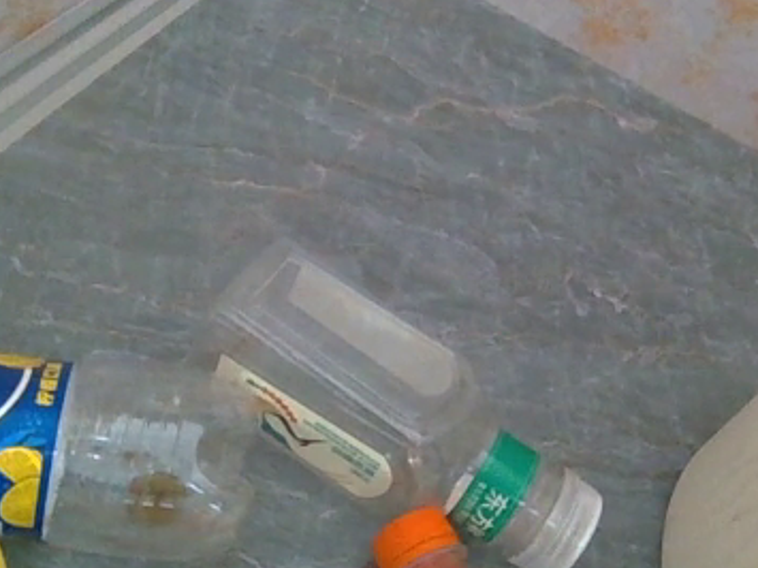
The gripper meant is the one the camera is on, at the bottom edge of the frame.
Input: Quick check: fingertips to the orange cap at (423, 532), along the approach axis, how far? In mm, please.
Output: 155 millimetres more.
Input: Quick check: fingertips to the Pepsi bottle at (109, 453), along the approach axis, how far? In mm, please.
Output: 133 millimetres more.
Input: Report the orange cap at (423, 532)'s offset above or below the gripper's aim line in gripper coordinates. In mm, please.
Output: The up/down move of the end effector in its own frame that lines it up with the orange cap at (423, 532) is 149 millimetres down.
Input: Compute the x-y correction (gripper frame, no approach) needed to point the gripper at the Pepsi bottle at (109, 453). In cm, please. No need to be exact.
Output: The gripper should go 9 centimetres left and 10 centimetres down.
